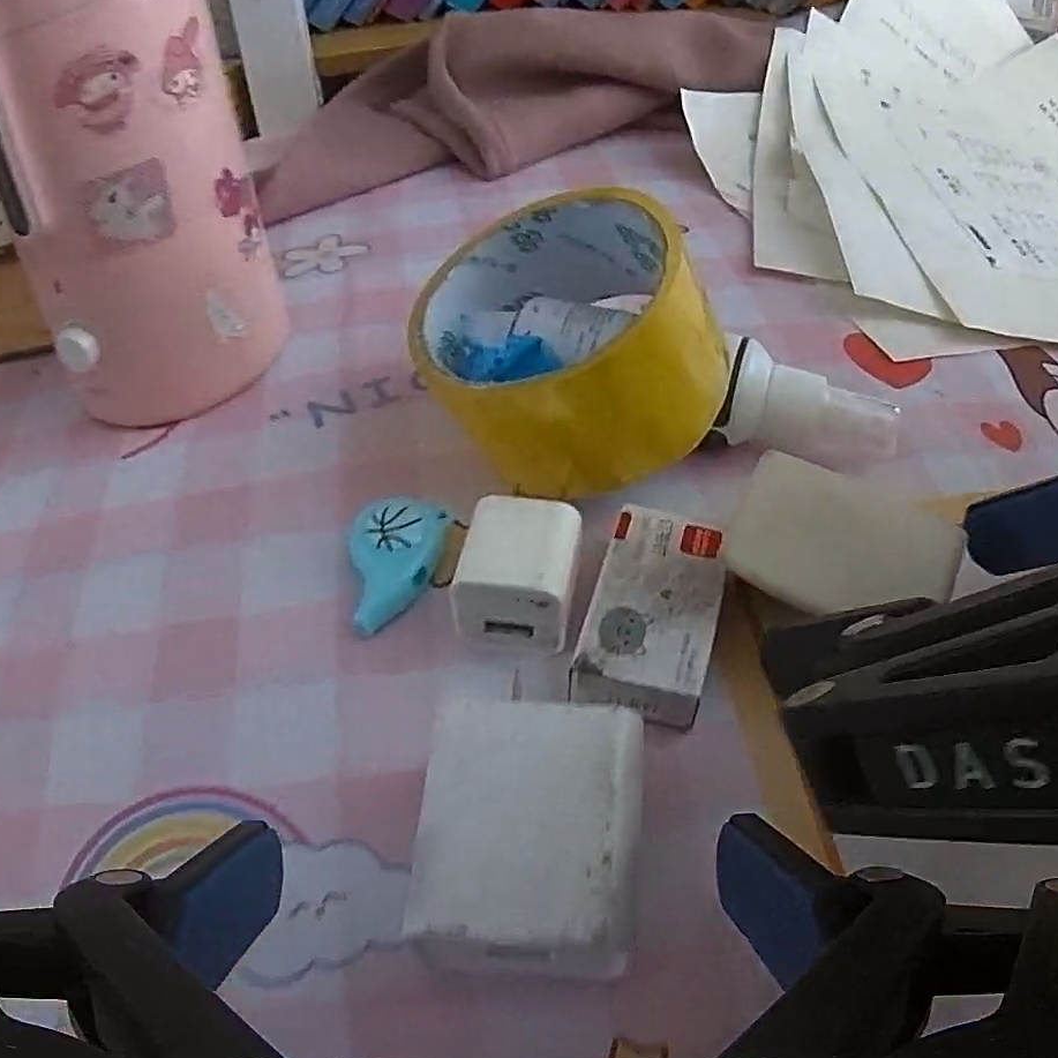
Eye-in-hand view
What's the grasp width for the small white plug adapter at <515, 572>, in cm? Around 2.8 cm across.
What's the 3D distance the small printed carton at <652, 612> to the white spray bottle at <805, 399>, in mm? Somewhere around 87 mm.
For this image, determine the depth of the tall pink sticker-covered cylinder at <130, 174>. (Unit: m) Roughly 0.211 m from the viewpoint.
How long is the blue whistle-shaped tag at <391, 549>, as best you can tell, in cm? About 4.0 cm.
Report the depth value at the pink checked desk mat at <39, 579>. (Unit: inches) Looks like 9.6 in.
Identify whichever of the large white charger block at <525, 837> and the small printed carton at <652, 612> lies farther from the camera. The small printed carton is more distant.
